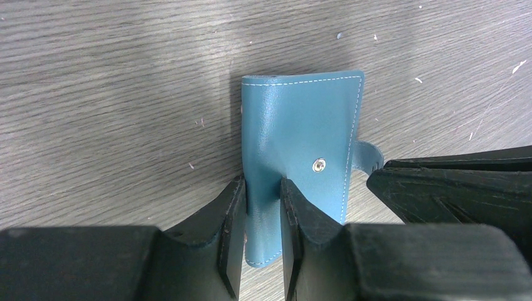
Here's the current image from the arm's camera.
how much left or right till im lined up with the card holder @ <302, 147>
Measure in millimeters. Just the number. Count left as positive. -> -22
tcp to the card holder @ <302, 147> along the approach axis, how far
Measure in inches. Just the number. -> 0.5
